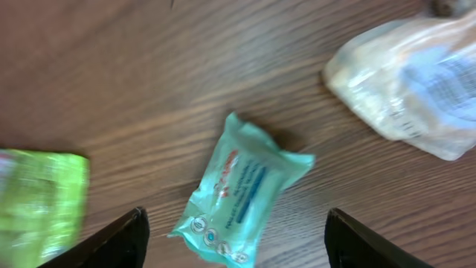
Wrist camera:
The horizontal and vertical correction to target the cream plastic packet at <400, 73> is 11.1 centimetres right and 4.1 centimetres up.
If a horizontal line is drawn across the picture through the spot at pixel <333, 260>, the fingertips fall above it.
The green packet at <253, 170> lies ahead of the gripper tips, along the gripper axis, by 8.8 centimetres.
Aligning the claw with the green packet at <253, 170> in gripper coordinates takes 1.4 centimetres right and 3.4 centimetres down.
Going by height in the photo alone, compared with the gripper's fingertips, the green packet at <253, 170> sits higher.
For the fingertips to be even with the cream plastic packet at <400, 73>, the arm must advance 9.3 centimetres.
